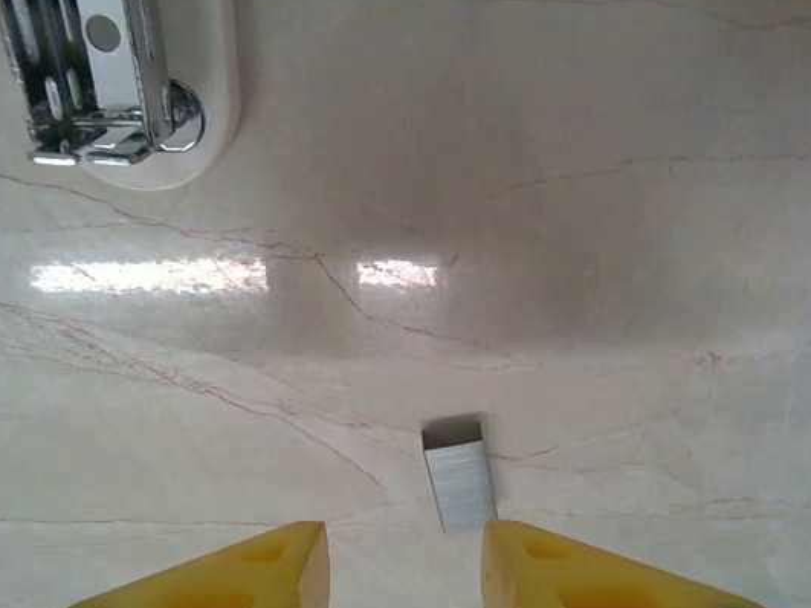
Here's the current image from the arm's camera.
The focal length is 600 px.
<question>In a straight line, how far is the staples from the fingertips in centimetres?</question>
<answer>Approx. 4.0 cm.</answer>
